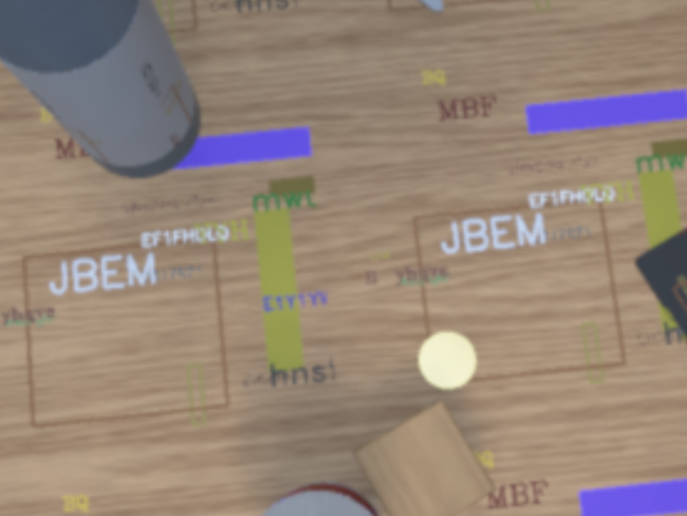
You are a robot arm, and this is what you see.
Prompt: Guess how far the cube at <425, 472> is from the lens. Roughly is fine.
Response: 27 cm.

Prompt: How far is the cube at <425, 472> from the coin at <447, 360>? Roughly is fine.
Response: 5 cm.

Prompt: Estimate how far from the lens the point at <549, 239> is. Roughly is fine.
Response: 32 cm.

